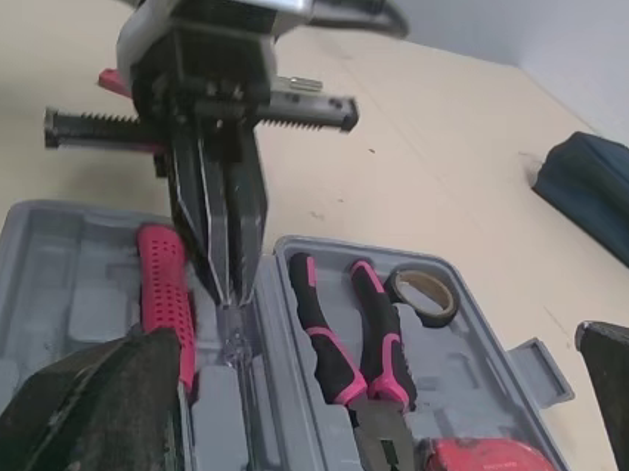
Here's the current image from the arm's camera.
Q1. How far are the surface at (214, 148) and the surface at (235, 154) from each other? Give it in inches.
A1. Roughly 0.3 in

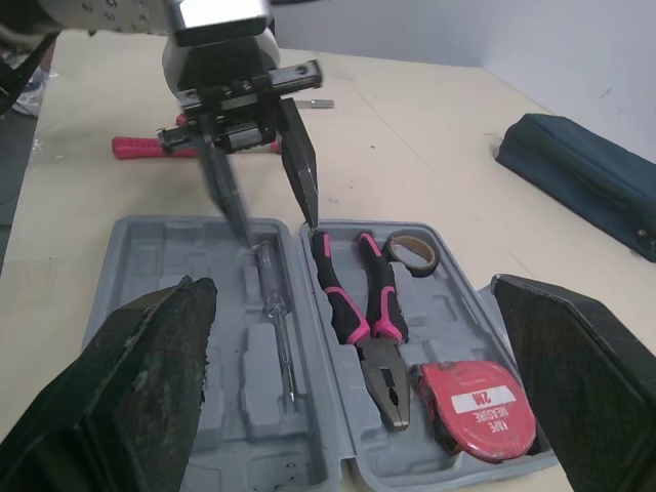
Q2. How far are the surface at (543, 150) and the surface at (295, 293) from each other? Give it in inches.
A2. Roughly 15.7 in

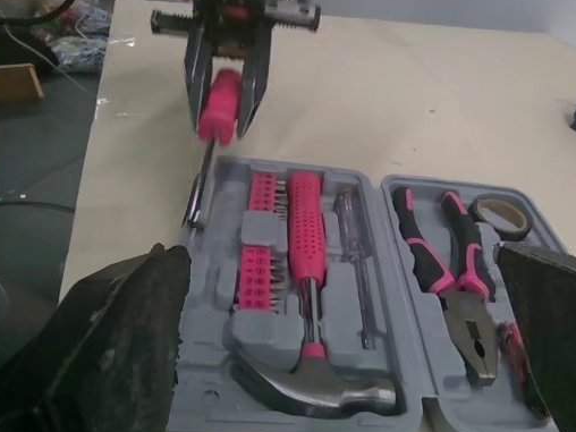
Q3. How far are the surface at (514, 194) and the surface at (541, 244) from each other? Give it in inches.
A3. Roughly 2.0 in

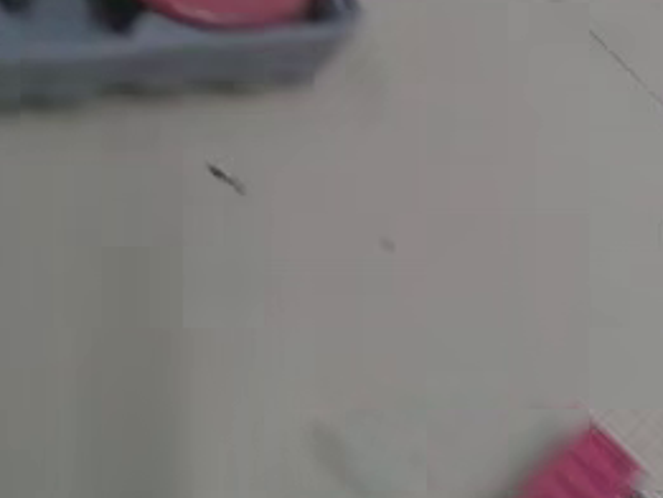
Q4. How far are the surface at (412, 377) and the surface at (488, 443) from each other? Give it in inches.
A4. Roughly 0.8 in

